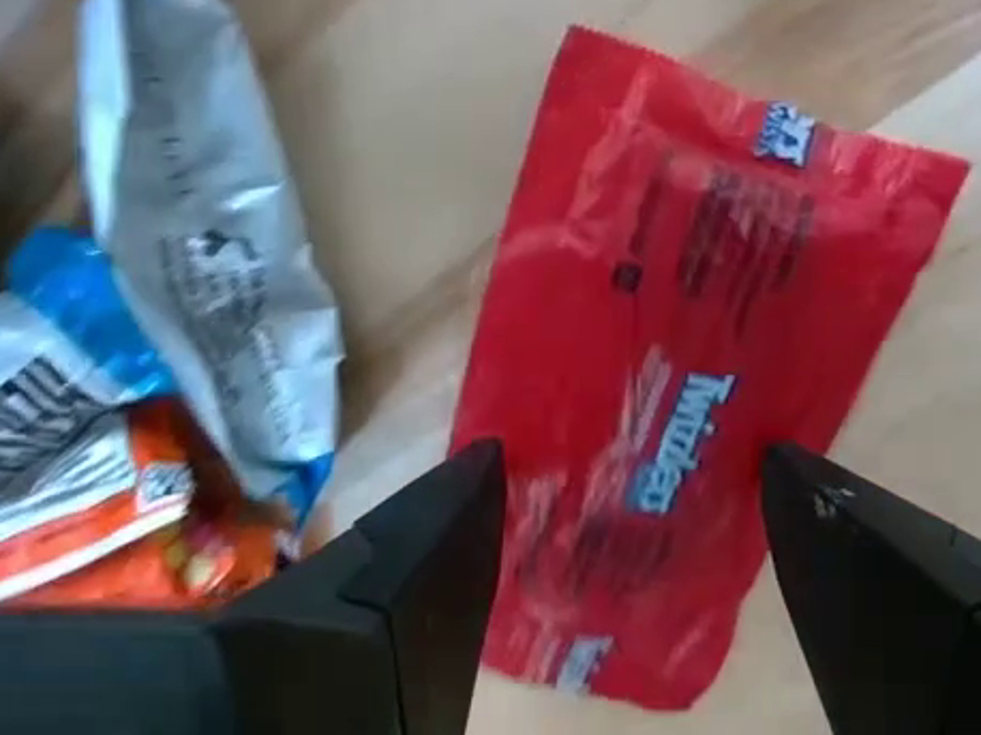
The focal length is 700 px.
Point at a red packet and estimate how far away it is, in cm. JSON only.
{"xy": [714, 373], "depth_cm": 10.2}
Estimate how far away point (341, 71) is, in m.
0.097
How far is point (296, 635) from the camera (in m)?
0.041
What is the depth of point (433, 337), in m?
0.111
